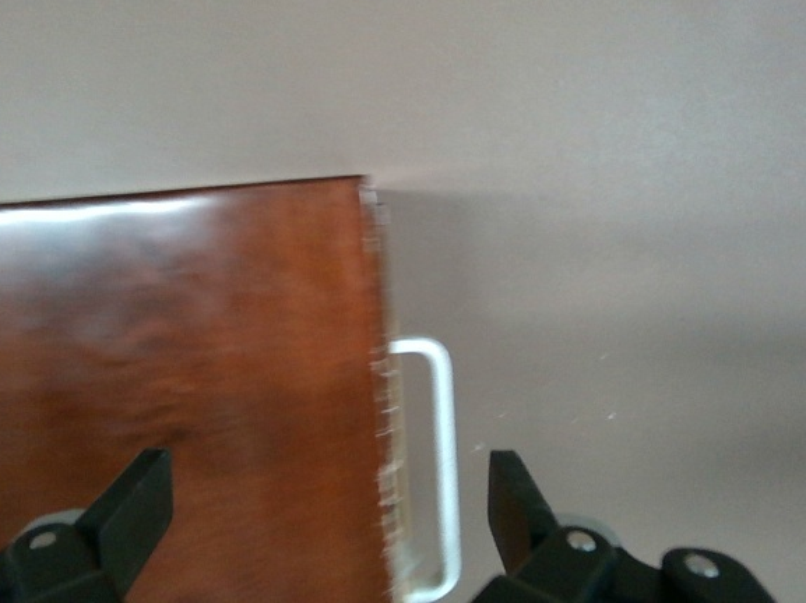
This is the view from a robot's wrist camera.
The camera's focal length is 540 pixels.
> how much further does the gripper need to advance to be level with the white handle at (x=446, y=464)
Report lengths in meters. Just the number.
0.309
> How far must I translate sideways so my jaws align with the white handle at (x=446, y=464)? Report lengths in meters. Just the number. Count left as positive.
-0.084
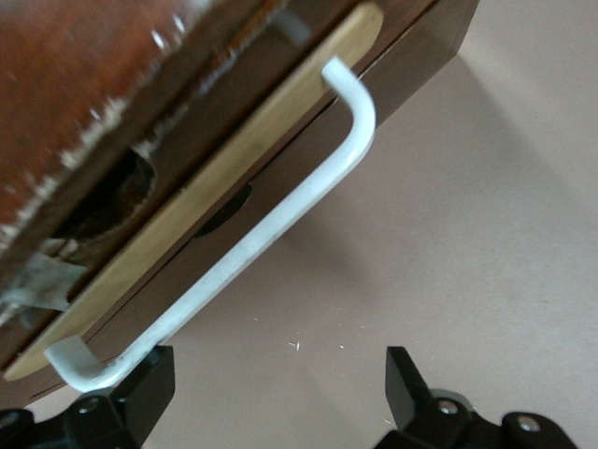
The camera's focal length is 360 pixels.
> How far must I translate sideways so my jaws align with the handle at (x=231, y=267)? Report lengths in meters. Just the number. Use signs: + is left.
0.013
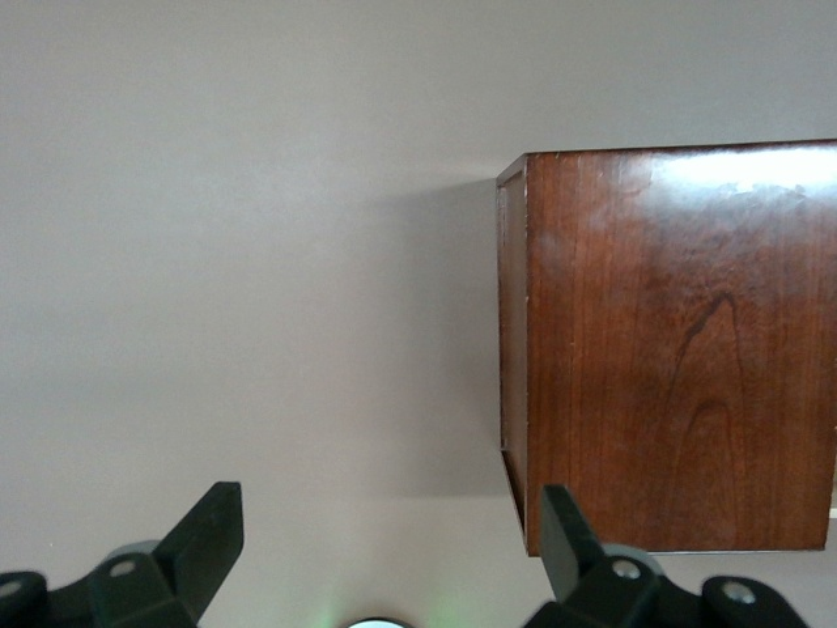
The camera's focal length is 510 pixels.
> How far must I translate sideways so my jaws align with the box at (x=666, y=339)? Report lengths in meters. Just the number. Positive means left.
-0.206
